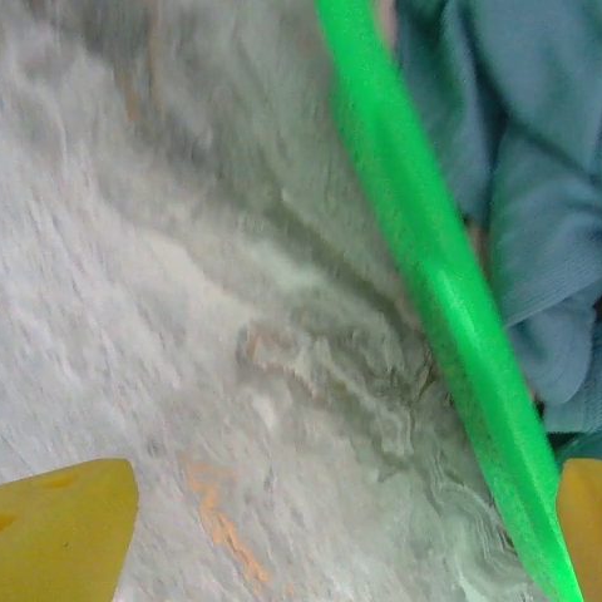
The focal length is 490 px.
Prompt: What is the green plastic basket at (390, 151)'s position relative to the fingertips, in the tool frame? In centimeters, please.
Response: right 1.3, then up 4.9, then forward 8.0

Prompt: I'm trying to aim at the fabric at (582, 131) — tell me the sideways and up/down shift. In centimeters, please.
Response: right 8.9, then up 5.0

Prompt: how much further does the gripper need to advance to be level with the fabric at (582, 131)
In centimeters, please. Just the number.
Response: 12.6

